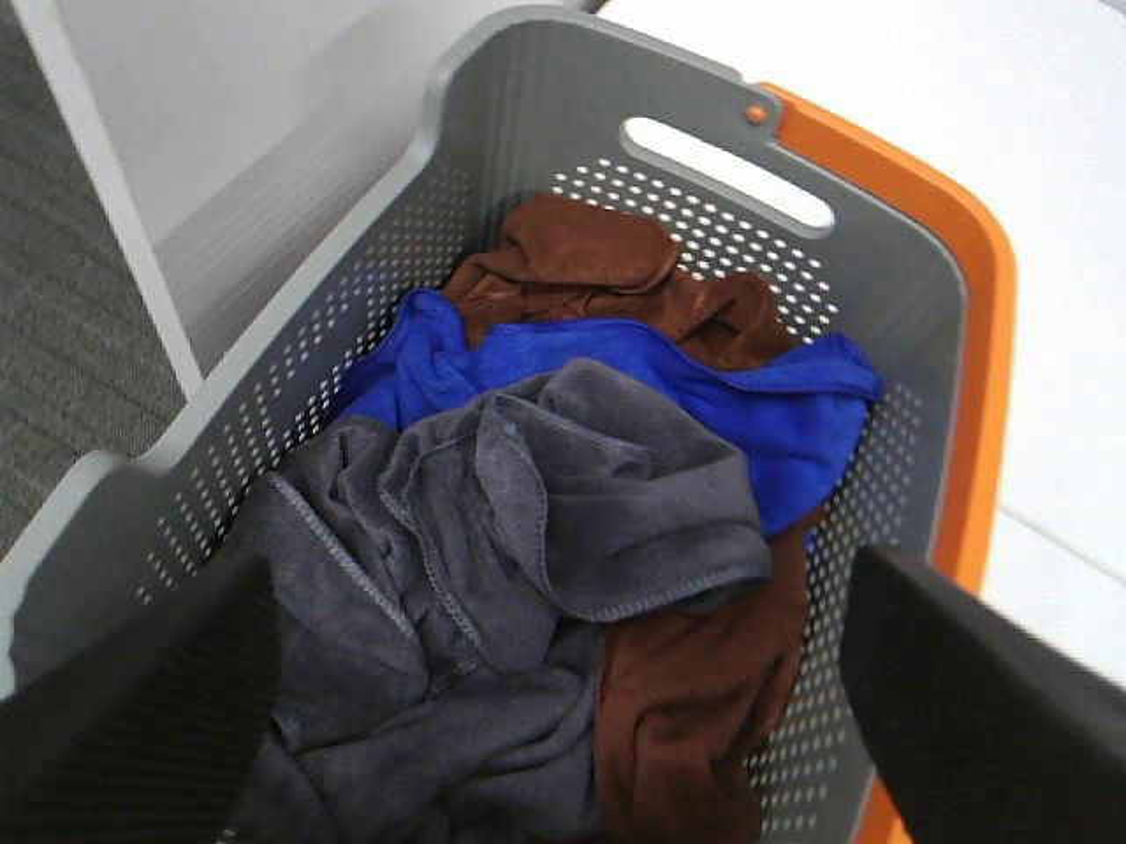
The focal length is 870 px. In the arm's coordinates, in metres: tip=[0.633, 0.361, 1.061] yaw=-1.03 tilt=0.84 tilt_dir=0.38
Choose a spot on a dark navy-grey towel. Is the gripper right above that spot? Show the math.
Dark navy-grey towel: at (512, 600)
Spot straight below the gripper: (434, 744)
Error right in the picture ≈ 0.030 m
Error up in the picture ≈ 0.058 m
Picture right, in the arm's axes = (cos(yaw), sin(yaw)) = (cos(-1.03), sin(-1.03)) = (0.515, -0.857)
Picture up, in the arm's axes = (-sin(yaw), cos(yaw)) = (0.857, 0.515)
Move = error right × picture right + error up × picture up = 0.030 × (0.515, -0.857) + 0.058 × (0.857, 0.515) = (0.065, 0.004) m
Target = tip + move = (0.633, 0.361) + (0.065, 0.004) = (0.698, 0.365) m
Distance to move = √(0.065² + 0.004²) = 0.065 m
Lined up (within 0.02 m)? 0.065 ≥ 0.02, so no
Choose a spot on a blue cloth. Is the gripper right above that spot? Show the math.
Blue cloth: at (757, 396)
Spot straight below the gripper: (434, 744)
Error right in the picture ≈ 0.153 m
Error up in the picture ≈ 0.168 m
Picture right, in the arm's axes = (cos(yaw), sin(yaw)) = (cos(-1.03), sin(-1.03)) = (0.515, -0.857)
Picture up, in the arm's axes = (-sin(yaw), cos(yaw)) = (0.857, 0.515)
Move = error right × picture right + error up × picture up = 0.153 × (0.515, -0.857) + 0.168 × (0.857, 0.515) = (0.223, -0.045) m
Target = tip + move = (0.633, 0.361) + (0.223, -0.045) = (0.856, 0.316) m
Distance to move = √(0.223² + (-0.045)²) = 0.227 m
Lined up (within 0.02 m)? 0.227 ≥ 0.02, so no
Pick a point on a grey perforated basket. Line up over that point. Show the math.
Grey perforated basket: at (530, 106)
Spot straight below the gripper: (434, 744)
Error right in the picture ≈ 0.025 m
Error up in the picture ≈ 0.302 m
Picture right, in the arm's axes = (cos(yaw), sin(yaw)) = (cos(-1.03), sin(-1.03)) = (0.515, -0.857)
Picture up, in the arm's axes = (-sin(yaw), cos(yaw)) = (0.857, 0.515)
Move = error right × picture right + error up × picture up = 0.025 × (0.515, -0.857) + 0.302 × (0.857, 0.515) = (0.272, 0.134) m
Target = tip + move = (0.633, 0.361) + (0.272, 0.134) = (0.905, 0.495) m
Distance to move = √(0.272² + 0.134²) = 0.303 m
Lined up before moving (within 0.02 m)? 0.303 ≥ 0.02, so no
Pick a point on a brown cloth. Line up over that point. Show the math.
Brown cloth: at (590, 255)
Spot straight below the gripper: (434, 744)
Error right in the picture ≈ 0.068 m
Error up in the picture ≈ 0.250 m
Picture right, in the arm's axes = (cos(yaw), sin(yaw)) = (cos(-1.03), sin(-1.03)) = (0.515, -0.857)
Picture up, in the arm's axes = (-sin(yaw), cos(yaw)) = (0.857, 0.515)
Move = error right × picture right + error up × picture up = 0.068 × (0.515, -0.857) + 0.250 × (0.857, 0.515) = (0.249, 0.070) m
Target = tip + move = (0.633, 0.361) + (0.249, 0.070) = (0.882, 0.431) m
Distance to move = √(0.249² + 0.070²) = 0.259 m
Lined up before moving (within 0.02 m)? 0.259 ≥ 0.02, so no
